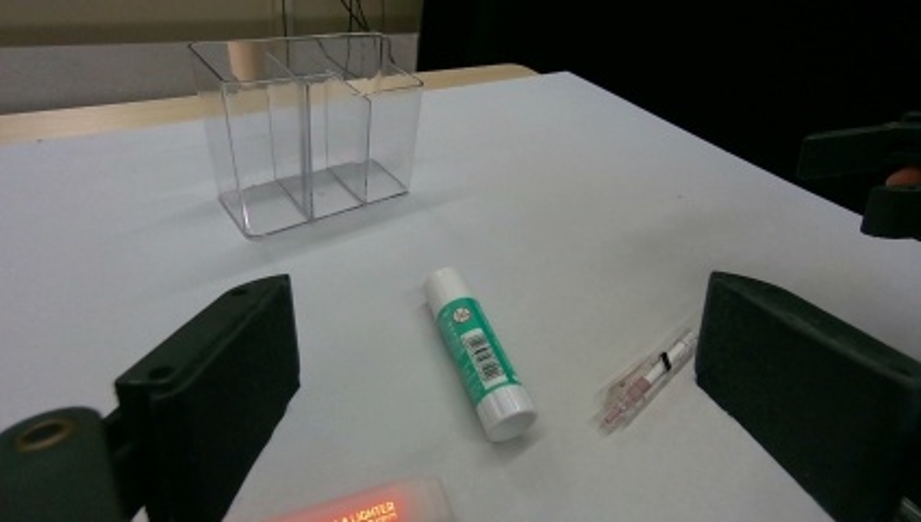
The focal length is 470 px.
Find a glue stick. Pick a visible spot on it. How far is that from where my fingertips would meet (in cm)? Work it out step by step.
Where the fingertips would meet: pixel (503, 288), depth ≈ 11.2 cm
Glue stick: pixel (496, 394), depth ≈ 21.1 cm
Forward = object depth - fingertip depth = 21.1 - 11.2 = 9.9 cm
Right of the fingertips ≈ 0.6 cm
Down from the fingertips ≈ 5.4 cm
Total distance = √(forward² + right² + down²) = √(9.9² + 0.6² + 5.4²) = 11.3 cm
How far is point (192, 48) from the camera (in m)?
0.258
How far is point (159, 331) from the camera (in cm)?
23.2
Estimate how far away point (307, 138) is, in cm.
27.8
